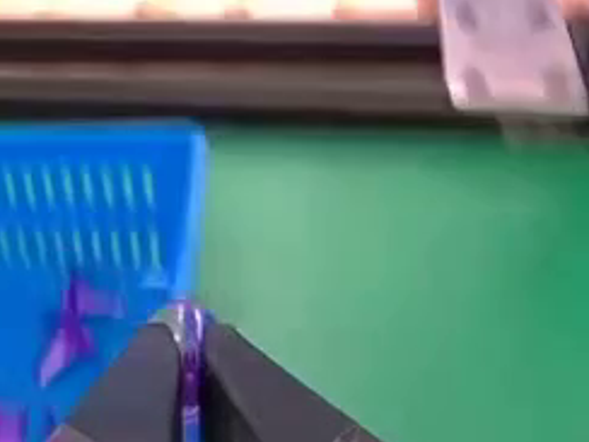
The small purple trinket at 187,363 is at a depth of 9.4 cm.
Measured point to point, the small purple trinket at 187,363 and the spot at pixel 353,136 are 25.5 cm apart.
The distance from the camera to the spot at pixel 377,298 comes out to 27.5 cm.
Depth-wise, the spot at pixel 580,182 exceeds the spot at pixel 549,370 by 6.4 cm.
